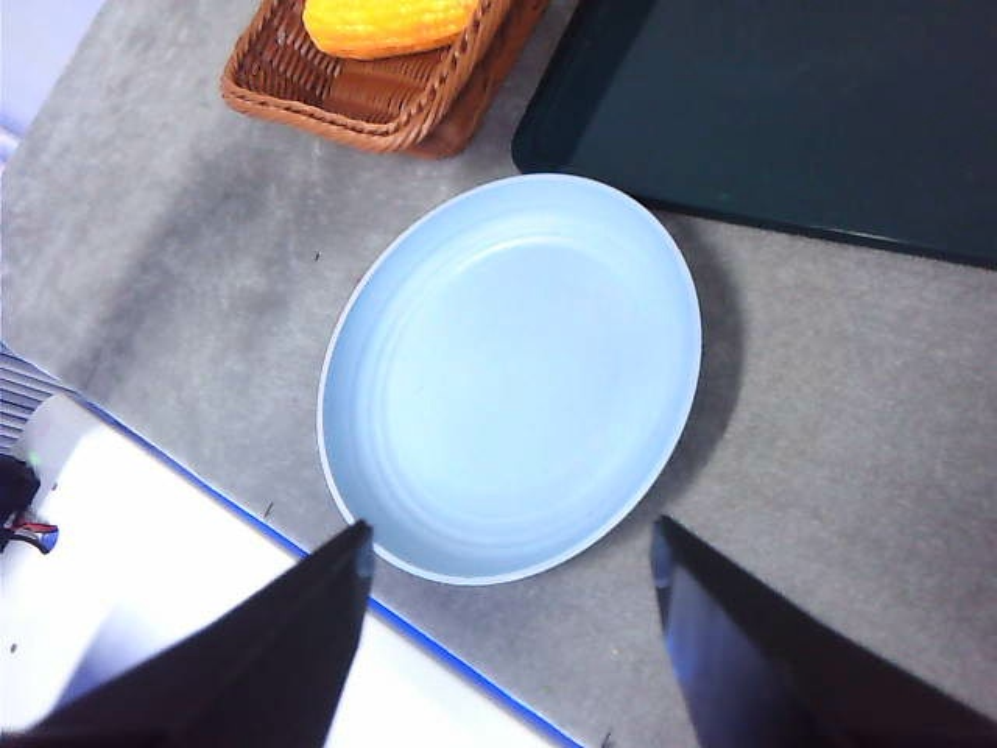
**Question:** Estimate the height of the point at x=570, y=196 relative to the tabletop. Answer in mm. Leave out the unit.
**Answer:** 18

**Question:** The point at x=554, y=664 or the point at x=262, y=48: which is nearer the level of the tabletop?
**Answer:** point at x=554, y=664

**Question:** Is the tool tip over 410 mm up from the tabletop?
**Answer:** nope

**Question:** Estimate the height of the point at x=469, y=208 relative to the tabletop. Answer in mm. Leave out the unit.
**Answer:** 21

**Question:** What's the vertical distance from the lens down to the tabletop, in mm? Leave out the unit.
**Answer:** 285

